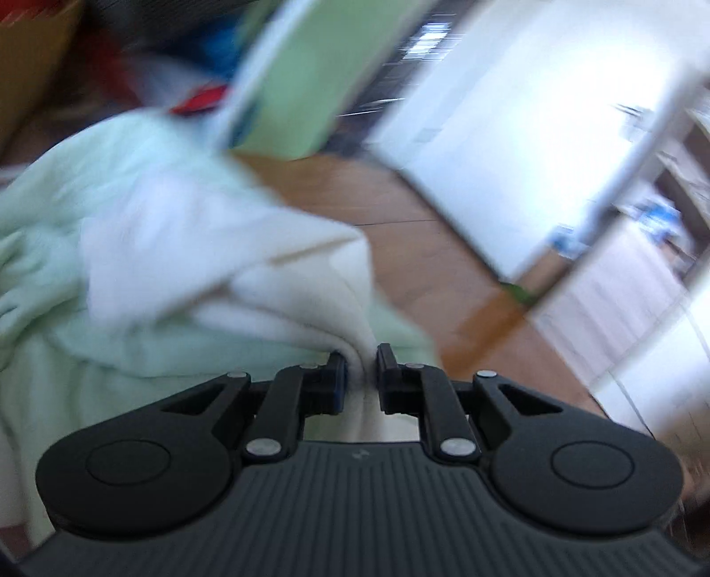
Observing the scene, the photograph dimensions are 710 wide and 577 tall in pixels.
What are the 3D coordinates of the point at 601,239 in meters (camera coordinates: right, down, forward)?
(1.010, -0.218, 1.121)

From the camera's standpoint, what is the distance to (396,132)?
1.646 m

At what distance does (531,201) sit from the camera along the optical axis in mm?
1275

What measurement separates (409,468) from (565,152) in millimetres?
1553

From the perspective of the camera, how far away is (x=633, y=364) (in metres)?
1.018

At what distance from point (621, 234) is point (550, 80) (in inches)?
31.10

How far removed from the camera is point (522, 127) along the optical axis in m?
1.258

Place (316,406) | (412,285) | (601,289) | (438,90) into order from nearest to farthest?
(316,406) → (412,285) → (601,289) → (438,90)

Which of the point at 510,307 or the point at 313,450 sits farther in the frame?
the point at 510,307

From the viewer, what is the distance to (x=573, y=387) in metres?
1.133

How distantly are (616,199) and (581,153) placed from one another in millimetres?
250

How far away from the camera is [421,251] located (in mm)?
1023

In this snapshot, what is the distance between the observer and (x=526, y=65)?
119.4 centimetres

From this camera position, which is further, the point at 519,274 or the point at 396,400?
the point at 519,274

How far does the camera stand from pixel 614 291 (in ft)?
3.451

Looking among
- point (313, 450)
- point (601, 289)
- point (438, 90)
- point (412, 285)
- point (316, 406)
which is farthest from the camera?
point (438, 90)

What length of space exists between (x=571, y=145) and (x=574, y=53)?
53.1 centimetres

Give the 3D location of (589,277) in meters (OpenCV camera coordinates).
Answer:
(0.912, -0.055, 1.103)

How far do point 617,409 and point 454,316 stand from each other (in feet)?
3.325

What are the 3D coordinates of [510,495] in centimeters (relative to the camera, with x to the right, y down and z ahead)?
(2.7, 3.6, 4.6)

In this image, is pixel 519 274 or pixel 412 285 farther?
pixel 519 274

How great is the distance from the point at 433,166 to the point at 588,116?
0.822 metres

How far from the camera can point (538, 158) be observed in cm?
123.5
